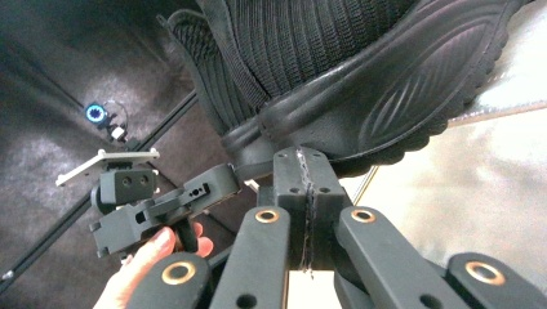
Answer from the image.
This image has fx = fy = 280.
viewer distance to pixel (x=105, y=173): 9.6 inches.
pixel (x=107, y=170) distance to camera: 9.9 inches.
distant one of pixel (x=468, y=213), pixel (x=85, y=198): Pixel (x=85, y=198).
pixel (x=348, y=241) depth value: 2.6 inches.
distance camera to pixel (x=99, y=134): 43.0 inches.
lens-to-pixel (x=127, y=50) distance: 45.4 inches.
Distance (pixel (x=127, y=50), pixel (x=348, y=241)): 52.4 inches.
